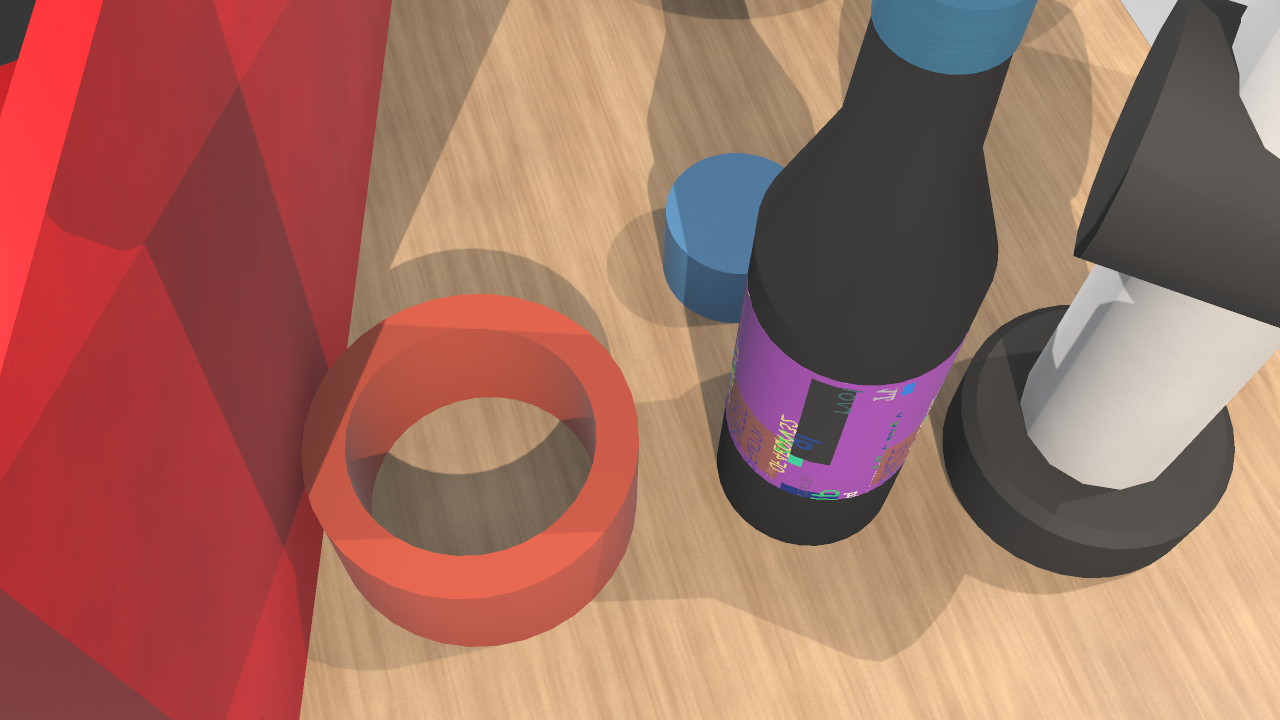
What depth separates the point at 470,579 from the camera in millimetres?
365

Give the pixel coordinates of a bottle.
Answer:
(867, 273)

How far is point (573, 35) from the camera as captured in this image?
1.732 ft

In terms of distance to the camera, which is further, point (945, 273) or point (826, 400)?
point (826, 400)

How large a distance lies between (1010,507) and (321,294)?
9.07 inches

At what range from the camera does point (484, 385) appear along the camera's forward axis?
0.439 metres

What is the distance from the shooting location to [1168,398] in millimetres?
344

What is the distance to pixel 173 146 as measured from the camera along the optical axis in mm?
277

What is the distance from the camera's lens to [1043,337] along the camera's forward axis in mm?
422

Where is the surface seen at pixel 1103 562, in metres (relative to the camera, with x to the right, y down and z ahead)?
(0.146, 0.064, 0.402)

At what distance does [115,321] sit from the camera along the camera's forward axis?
247mm

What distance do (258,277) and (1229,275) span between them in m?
0.241

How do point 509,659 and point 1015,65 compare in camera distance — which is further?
point 1015,65

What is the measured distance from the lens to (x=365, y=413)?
0.403 m

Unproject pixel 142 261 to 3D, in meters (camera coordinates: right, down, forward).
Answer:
(-0.102, -0.020, 0.260)

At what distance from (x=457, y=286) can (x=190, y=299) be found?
0.183 m

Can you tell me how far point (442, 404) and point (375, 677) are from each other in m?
0.096
